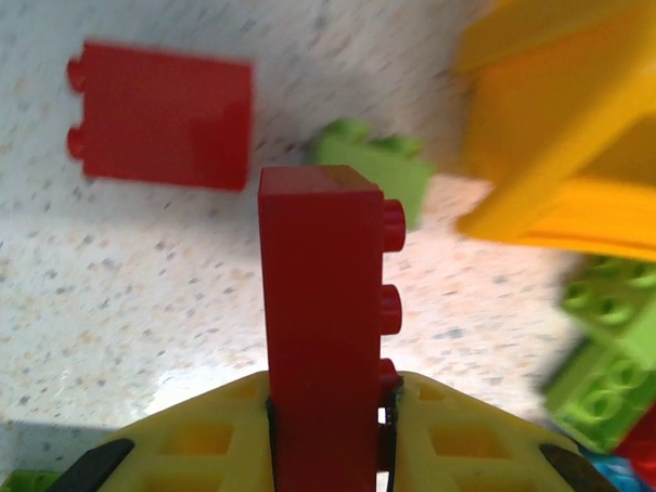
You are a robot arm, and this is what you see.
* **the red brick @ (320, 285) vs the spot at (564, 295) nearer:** The red brick @ (320, 285).
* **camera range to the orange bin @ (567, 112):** 8 cm.
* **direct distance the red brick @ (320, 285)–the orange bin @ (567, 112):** 6 cm.
